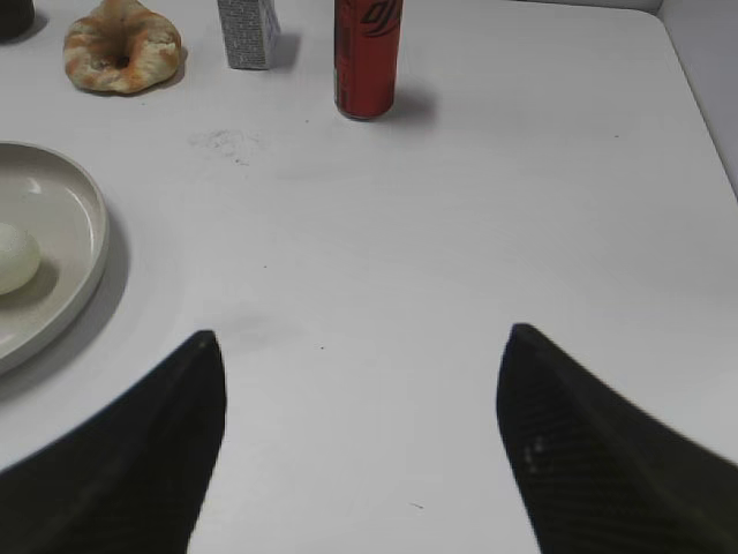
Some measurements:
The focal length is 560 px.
From the plate near (80, 219), how far is the egg near (15, 256), in mm?
Answer:
63 mm
Report the depth value at the plate near (80, 219). Give it in mm.
Answer:
434 mm
Can you tell if the spot at pixel (227, 236) is more than 600 mm away from the camera? True or false?
Answer:
false
How far are the spot at pixel (115, 16) and the spot at pixel (650, 289) from each other, in mm?
Answer:
529 mm
please estimate depth for the spot at pixel (688, 507)
Give it in mm.
Answer:
62 mm
How far from the spot at pixel (688, 507) is the spot at pixel (572, 476), in mm?
Answer:
28 mm
For this image, determine the depth of the spot at pixel (572, 476). Give it in mm.
Answer:
90 mm
Quick one: depth of the egg near (15, 256), in mm?
Answer:
380 mm
